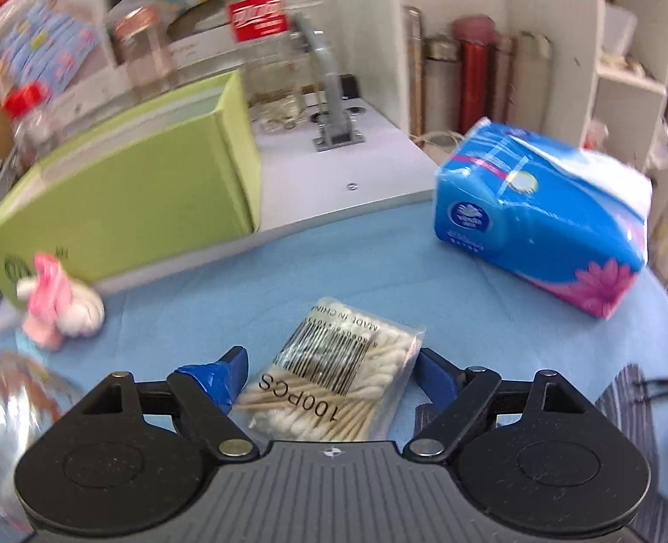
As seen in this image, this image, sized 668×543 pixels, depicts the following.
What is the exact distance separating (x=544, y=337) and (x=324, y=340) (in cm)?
12.3

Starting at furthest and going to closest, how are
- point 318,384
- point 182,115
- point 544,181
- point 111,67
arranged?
point 111,67, point 182,115, point 544,181, point 318,384

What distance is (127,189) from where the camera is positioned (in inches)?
6.57

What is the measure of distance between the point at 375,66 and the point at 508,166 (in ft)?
0.759

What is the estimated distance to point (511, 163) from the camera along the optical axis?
0.533 ft

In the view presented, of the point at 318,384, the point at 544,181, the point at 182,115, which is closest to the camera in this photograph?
the point at 318,384

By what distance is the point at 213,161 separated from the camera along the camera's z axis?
170mm

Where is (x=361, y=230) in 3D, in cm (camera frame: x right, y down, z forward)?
(1.9, -2.8, 22.3)

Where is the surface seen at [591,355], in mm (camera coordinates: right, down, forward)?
(147, 47, 138)

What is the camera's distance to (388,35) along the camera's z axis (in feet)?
0.820

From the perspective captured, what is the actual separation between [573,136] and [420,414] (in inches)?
19.77

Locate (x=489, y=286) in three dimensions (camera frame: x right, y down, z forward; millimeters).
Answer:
(94, 9, 181)

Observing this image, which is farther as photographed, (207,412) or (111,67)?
(111,67)

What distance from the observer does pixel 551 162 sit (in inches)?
6.11

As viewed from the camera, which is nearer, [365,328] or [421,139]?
[365,328]

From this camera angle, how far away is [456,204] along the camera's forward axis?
17.4cm

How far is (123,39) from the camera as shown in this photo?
0.724 ft

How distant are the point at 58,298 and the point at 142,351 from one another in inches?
2.96

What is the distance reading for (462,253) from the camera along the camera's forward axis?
0.200 metres

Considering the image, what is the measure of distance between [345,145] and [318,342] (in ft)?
0.704

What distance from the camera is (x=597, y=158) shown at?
0.461 feet

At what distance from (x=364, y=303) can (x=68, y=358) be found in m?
0.228
